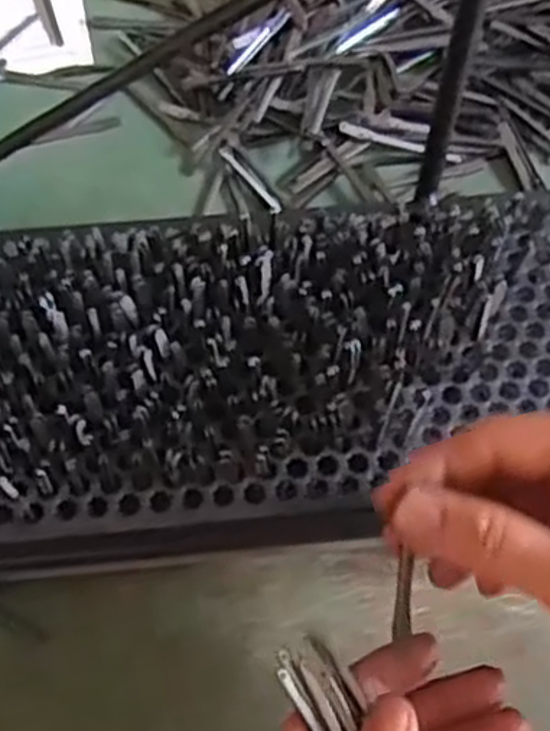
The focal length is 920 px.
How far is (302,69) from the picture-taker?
0.512m

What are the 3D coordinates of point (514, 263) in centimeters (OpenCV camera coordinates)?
(10.3, -4.4, 39.6)

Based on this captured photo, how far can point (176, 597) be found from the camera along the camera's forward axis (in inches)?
15.67

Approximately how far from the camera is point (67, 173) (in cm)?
48.9

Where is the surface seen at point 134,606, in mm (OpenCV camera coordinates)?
(-60, 104, 398)

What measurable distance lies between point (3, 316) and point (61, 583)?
12.2cm

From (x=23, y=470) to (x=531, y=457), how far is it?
0.605 ft

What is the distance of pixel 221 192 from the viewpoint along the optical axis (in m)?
0.494

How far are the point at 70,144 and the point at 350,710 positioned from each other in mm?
333

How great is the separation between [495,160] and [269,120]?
0.414 feet

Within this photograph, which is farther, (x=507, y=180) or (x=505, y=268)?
(x=507, y=180)

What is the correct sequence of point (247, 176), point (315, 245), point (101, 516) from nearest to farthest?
1. point (101, 516)
2. point (315, 245)
3. point (247, 176)

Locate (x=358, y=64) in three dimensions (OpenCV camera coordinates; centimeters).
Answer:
(4.7, -17.0, 51.7)

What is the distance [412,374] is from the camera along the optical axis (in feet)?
1.222

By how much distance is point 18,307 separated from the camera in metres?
0.364

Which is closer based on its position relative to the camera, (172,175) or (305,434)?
(305,434)

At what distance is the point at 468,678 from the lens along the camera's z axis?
1.039 feet

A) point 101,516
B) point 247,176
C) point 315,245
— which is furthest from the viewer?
point 247,176

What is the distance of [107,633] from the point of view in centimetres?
39.4

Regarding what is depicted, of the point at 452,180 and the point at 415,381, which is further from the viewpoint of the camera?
the point at 452,180

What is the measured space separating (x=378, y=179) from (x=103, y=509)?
9.75 inches

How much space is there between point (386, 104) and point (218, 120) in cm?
9.4

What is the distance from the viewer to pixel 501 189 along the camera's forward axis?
1.636ft
